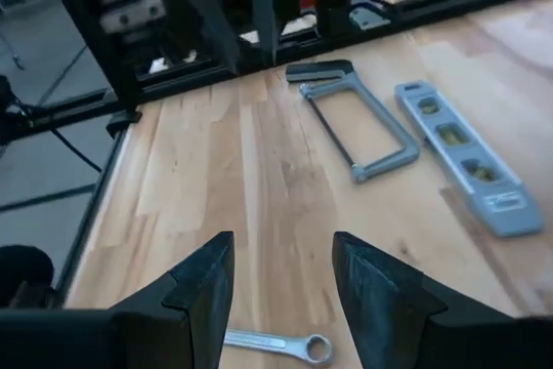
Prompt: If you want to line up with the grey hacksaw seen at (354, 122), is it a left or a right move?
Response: right

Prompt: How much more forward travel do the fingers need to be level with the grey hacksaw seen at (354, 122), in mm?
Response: 300

